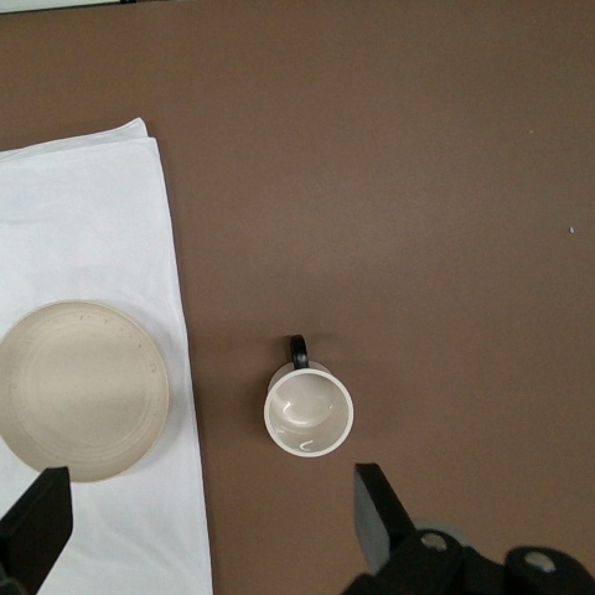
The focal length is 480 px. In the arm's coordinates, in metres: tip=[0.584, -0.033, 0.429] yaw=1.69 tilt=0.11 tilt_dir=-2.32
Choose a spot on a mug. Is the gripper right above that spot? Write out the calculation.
Mug: at (308, 413)
Where the gripper would land: (258, 335)
Offset right in the picture: about 0.061 m
Offset up in the picture: about -0.096 m
Picture right, in the arm's axes = (cos(yaw), sin(yaw)) = (cos(1.69), sin(1.69)) = (-0.119, 0.993)
Picture up, in the arm's axes = (-sin(yaw), cos(yaw)) = (-0.993, -0.119)
Move = offset right * picture right + offset up * picture up = 0.061 * (-0.119, 0.993) + (-0.096) * (-0.993, -0.119) = (0.088, 0.072) m
New position = tip + move = (0.584, -0.033) + (0.088, 0.072) = (0.672, 0.039) m
Length of the move = sqrt(0.088^2 + 0.072^2) = 0.114 m
Lined up (within 0.02 m)? 0.114 >= 0.02, so no
